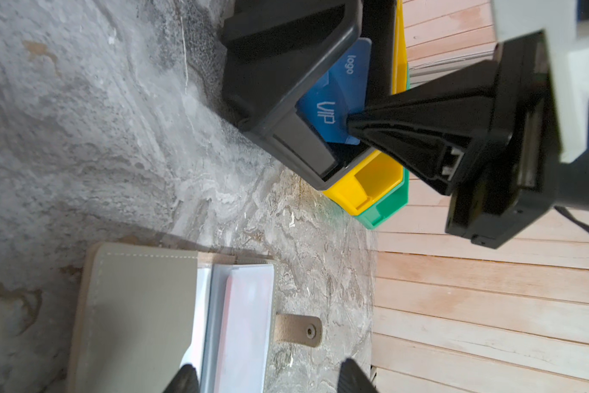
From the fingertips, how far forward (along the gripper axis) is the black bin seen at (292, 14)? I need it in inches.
I'd say 4.0 in.
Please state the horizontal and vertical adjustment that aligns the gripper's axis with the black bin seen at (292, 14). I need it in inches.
Move the gripper 0.6 in to the right and 4.1 in up.
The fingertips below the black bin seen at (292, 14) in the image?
Yes.
